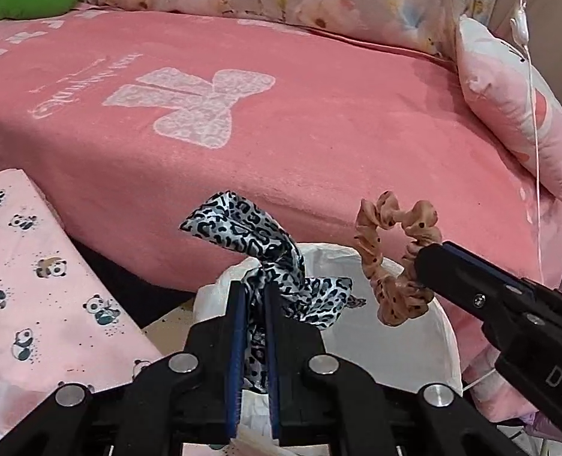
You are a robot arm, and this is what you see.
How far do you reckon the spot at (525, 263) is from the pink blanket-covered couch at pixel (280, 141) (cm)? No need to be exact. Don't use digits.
Thirty-seven centimetres

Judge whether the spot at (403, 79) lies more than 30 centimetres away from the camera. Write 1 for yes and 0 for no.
1

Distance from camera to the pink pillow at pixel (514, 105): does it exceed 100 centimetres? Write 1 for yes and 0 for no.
0

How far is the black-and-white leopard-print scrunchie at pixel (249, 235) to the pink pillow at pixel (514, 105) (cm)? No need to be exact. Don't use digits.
Sixty-four centimetres

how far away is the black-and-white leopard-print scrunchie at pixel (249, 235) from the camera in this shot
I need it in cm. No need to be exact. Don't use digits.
Thirteen centimetres

